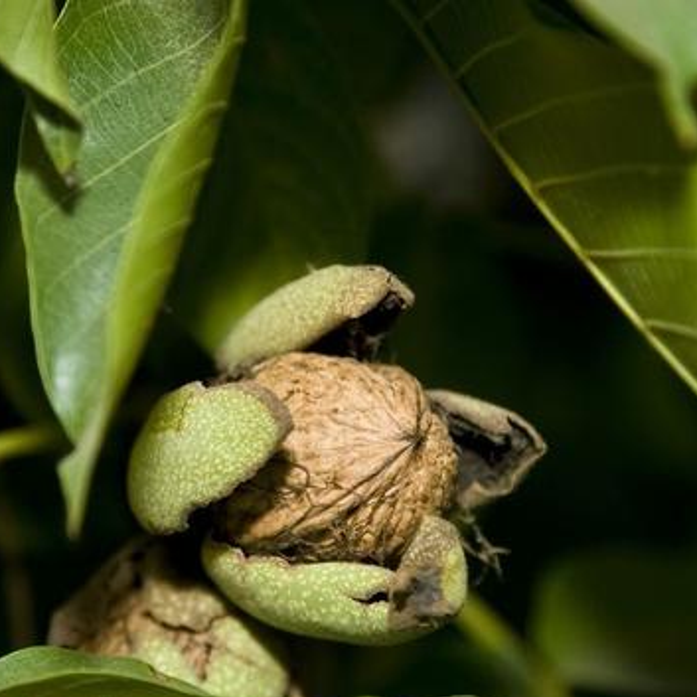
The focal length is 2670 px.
### what is distance of point [72, 307] to the camera
Reply in plain English.
402 millimeters, roughly.

### how far away is the walnut in split husk at [326, 468] from the camera in this shot
Reply in plain English.
I'd say 419 millimeters.

### So how far away from us is point [599, 101] in this picture? Reply in plain English.
The camera is 397 millimeters from point [599, 101].

### Need depth of the green nut husk at [350, 589] from the camera. Reply in plain English.
409 millimeters, roughly.

### Compute the depth of point [147, 46] in camera coordinates. Reply in plain English.
Maybe 413 millimeters.

### How far from the camera would you say point [133, 14] is? Reply in plain English.
The camera is 413 millimeters from point [133, 14].

